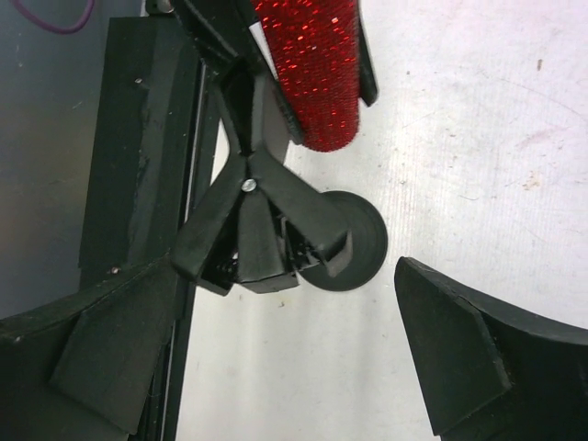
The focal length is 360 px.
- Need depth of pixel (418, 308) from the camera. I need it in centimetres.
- Maybe 12.3 cm.
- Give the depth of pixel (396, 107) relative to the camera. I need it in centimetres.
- Maybe 40.0 cm.
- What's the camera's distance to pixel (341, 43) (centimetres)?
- The camera is 13.7 cm from pixel (341, 43).
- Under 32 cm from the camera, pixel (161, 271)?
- yes
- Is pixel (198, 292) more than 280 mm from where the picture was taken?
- yes
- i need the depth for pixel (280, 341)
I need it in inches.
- Its depth is about 16.1 in.
